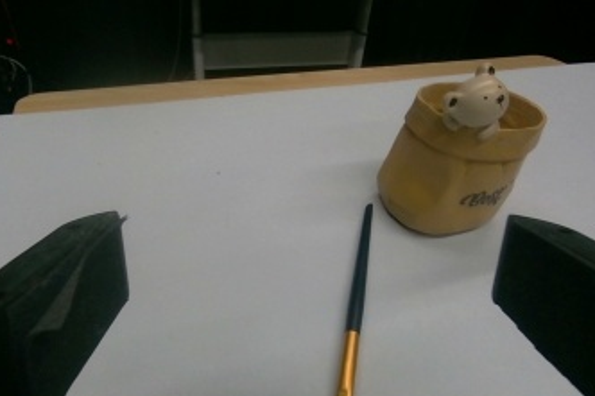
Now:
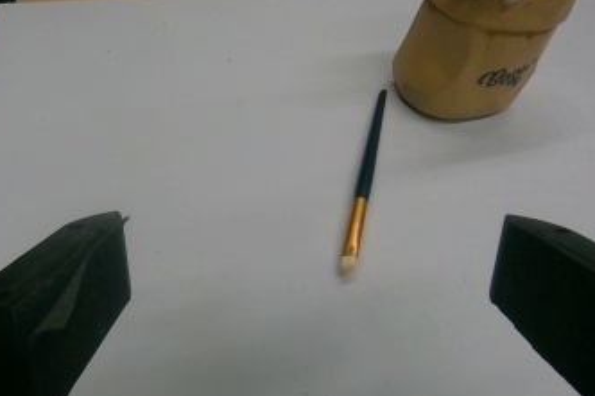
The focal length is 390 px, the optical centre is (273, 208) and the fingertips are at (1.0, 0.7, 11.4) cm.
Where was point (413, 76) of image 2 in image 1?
[397, 193]
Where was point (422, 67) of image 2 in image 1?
[406, 186]
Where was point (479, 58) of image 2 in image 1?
[459, 183]
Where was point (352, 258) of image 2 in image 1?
out of view
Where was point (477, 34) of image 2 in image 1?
[456, 163]
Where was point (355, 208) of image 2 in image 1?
[347, 344]
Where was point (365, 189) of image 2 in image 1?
[356, 320]
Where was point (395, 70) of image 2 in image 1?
[380, 184]
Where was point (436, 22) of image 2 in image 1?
[416, 148]
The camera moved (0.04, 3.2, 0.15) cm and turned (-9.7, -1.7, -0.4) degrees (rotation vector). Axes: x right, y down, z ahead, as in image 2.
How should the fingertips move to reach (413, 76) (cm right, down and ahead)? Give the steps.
In image 1: (397, 193)
Lens distortion: small
Without the rotation = (397, 193) rotated by (9.7, 1.7, 0.4) degrees = (413, 126)
Shift in y = 126 - 76 = 50 px
Pixels from centre = 126 - 208 = -82 px
Depth = (focal length * move down - pixels from centre * move ahead) / shift = (390 * 3.2 - (-82) * 0.15) / 50 = (1248 - (-12.3)) / 50 = 1260.3 / 50 = 25.2 cm
Right of the camera = (x - centre x) * depth / focal length = (413 - 273) * 25.2 / 390 = 9.0 cm
Down from the camera = (y - centre y) * depth / focal length = (76 - 208) * 25.2 / 390 = -8.5 cm
Offset = (right, down, depth) - fingertips = (9.0, -8.5, 25.2) - (1.0, 0.7, 11.4) = (8.0, -9.2, 13.8) cm
Between the fingers? no
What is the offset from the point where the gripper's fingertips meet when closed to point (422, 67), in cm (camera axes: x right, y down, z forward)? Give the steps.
In image 1: (406, 186)
Lens distortion: small
Without the rotation = (406, 186) rotated by (9.7, 1.7, 0.4) degrees = (423, 119)
Shift in y = 119 - 67 = 52 px
Pixels from centre = 119 - 208 = -89 px
Depth = (focal length * move down - pixels from centre * move ahead) / shift = (390 * 3.2 - (-89) * 0.15) / 52 = (1248 - (-13.35)) / 52 = 1261.35 / 52 = 24.3 cm
Right of the camera = (x - centre x) * depth / focal length = (422 - 273) * 24.3 / 390 = 9.3 cm
Down from the camera = (y - centre y) * depth / focal length = (67 - 208) * 24.3 / 390 = -8.8 cm
Offset = (right, down, depth) - fingertips = (9.3, -8.8, 24.3) - (1.0, 0.7, 11.4) = (8.3, -9.5, 12.9) cm
Between the fingers? no
